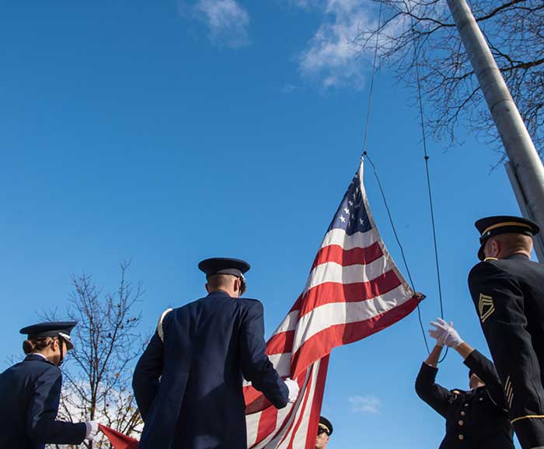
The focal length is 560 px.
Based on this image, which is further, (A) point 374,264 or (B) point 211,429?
(A) point 374,264

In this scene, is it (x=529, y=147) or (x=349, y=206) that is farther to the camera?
(x=349, y=206)

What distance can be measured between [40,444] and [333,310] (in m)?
2.74

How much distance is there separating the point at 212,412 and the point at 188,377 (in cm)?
26

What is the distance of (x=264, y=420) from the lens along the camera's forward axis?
4617mm

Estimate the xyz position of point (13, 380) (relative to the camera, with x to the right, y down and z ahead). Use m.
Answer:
(-1.80, 1.08, 3.88)

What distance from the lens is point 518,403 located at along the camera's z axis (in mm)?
2344

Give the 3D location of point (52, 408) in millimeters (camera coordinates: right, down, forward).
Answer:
(-1518, 1276, 3859)

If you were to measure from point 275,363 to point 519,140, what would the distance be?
2.73 meters

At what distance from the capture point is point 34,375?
12.8 ft

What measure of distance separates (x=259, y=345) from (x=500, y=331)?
1403 mm

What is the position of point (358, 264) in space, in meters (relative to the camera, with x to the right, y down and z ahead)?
(0.91, 0.42, 5.85)

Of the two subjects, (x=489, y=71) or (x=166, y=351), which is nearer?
(x=166, y=351)

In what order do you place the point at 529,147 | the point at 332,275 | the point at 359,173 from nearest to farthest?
the point at 529,147
the point at 332,275
the point at 359,173

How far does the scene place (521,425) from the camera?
229 cm

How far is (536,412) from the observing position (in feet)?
7.52

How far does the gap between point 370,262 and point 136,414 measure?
355 inches

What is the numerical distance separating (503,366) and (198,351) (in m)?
1.70

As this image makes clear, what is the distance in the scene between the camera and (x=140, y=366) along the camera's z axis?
3.46 meters

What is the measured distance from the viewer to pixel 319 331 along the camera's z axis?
16.8 ft

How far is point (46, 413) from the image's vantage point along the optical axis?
379cm

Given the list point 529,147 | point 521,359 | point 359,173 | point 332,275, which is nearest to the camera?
point 521,359

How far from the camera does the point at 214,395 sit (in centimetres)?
315
